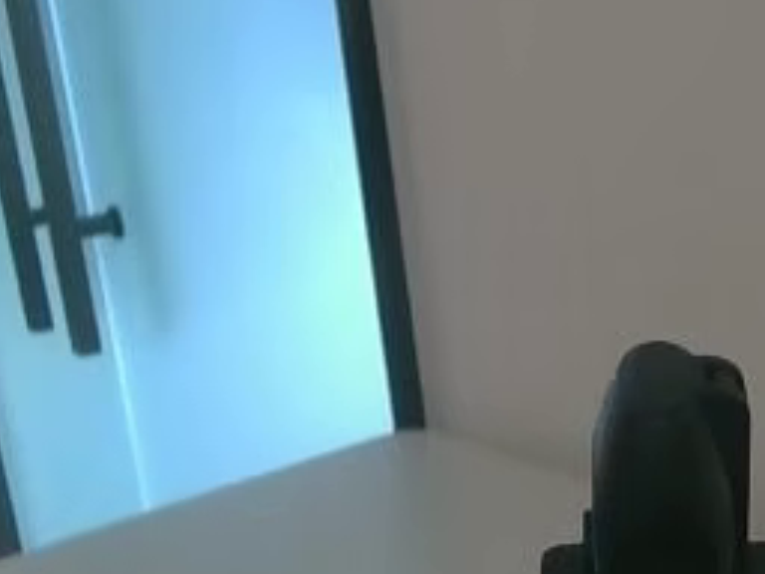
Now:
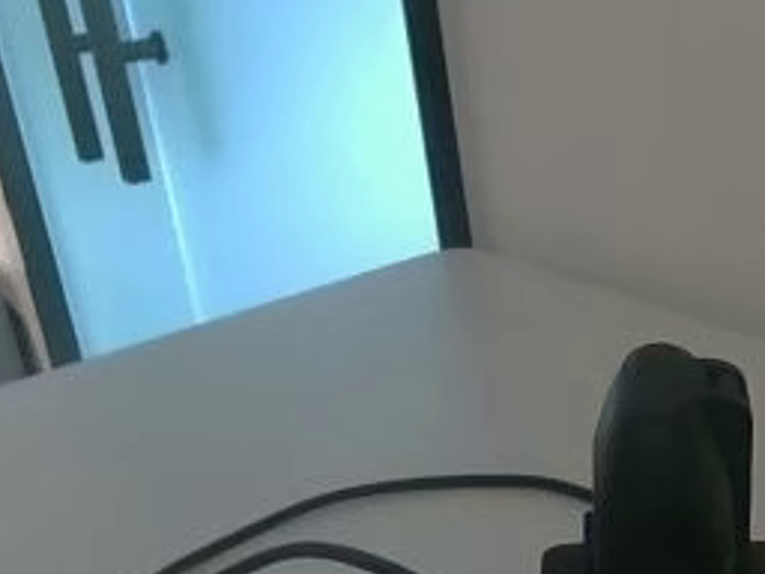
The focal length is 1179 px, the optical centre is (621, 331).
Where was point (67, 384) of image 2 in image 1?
out of view
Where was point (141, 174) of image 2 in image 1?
[92, 348]
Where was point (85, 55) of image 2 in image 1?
[40, 228]
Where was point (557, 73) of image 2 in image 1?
[511, 264]
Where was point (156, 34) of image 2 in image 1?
[113, 209]
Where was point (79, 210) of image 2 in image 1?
[24, 384]
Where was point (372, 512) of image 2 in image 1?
out of view
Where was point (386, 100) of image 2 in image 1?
[342, 282]
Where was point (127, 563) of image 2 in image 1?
out of view
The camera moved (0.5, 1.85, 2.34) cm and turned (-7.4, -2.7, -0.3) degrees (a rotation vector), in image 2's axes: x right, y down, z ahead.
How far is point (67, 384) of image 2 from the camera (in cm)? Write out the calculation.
Same point in image 1: out of view, so can't triangulate
Depth ~ 63.3 cm
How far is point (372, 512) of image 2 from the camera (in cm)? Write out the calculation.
Same point in image 1: out of view, so can't triangulate
Depth ~ 48.6 cm
